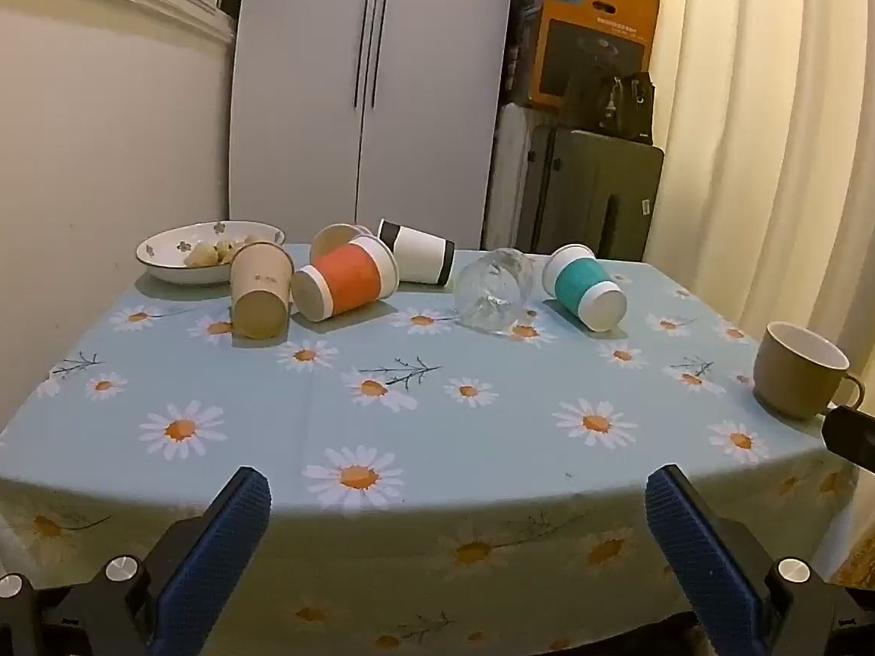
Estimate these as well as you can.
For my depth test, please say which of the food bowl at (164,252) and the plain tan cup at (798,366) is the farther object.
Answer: The food bowl
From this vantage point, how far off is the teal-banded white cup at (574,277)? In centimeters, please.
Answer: Approximately 50.5 centimeters
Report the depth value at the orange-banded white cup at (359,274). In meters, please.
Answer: Approximately 0.445 meters
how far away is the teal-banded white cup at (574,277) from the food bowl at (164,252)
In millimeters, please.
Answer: Approximately 531 millimeters
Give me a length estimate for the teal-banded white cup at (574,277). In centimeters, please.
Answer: Approximately 10.8 centimeters
